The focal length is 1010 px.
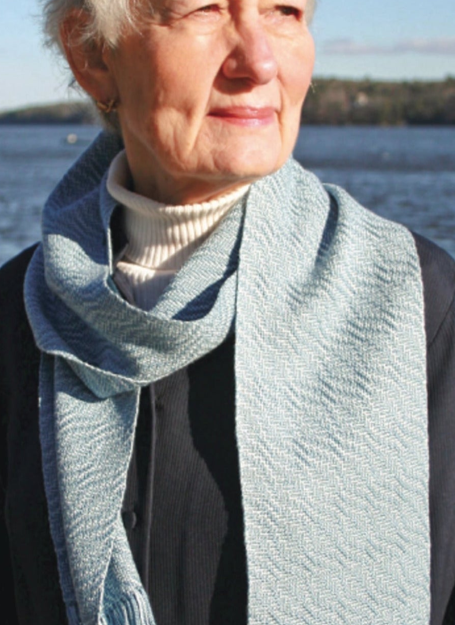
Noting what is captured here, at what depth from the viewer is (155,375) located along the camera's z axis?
1839 millimetres

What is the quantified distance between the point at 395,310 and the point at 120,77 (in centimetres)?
71

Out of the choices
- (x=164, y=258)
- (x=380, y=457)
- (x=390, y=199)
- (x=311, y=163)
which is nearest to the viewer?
(x=380, y=457)

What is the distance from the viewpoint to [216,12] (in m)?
1.83

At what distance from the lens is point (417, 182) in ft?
145

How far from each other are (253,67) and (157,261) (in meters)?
0.47

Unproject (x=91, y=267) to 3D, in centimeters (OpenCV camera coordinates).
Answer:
(-27, -9, 204)

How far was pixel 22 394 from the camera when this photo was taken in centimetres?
206

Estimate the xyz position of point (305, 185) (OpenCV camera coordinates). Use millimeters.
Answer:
(158, -258, 2050)

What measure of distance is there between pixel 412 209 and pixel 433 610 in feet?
97.1

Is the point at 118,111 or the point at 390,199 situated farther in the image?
the point at 390,199

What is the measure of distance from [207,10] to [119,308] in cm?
57

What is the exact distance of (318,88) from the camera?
9.16ft

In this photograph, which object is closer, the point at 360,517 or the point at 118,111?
the point at 360,517

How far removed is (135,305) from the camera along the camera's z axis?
2077 mm

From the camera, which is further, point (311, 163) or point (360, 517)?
point (311, 163)

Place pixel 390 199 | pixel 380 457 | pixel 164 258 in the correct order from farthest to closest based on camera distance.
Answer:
pixel 390 199
pixel 164 258
pixel 380 457

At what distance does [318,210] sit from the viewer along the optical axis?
201cm

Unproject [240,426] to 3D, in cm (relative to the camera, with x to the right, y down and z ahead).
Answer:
(2, 20, 174)

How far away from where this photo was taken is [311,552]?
173 centimetres

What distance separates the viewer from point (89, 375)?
75.0 inches

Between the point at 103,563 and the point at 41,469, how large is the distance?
26cm

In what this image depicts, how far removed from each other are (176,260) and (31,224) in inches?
974
